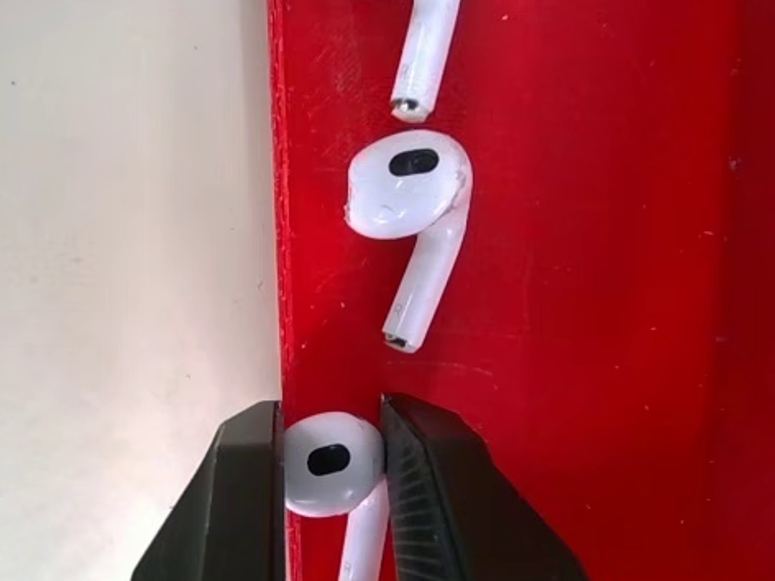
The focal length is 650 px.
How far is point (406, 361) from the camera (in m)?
0.112
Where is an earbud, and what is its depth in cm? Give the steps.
Position in the image: (412, 178)
Edge pixels: (401, 350), (412, 132)
Apparent size = √((412 - 401)² + (350 - 132)²) = 218 px
Physical size ≈ 3.4 cm
Depth = focal length · physical size / apparent size = 650 · 3.4 / 218 = 10.1 cm
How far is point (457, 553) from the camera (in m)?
0.063
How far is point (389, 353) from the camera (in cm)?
11.2
